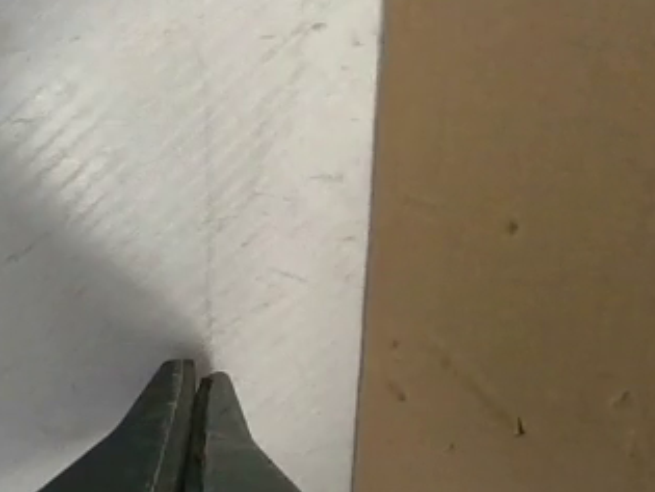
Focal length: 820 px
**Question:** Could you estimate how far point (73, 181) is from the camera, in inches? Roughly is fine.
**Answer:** Roughly 5 inches

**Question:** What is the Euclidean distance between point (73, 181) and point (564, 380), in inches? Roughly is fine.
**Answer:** Roughly 3 inches

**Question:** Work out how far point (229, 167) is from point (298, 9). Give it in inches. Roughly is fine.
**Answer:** Roughly 1 inch

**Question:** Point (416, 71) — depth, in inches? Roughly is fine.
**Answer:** Roughly 5 inches

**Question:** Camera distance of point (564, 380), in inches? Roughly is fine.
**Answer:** Roughly 4 inches

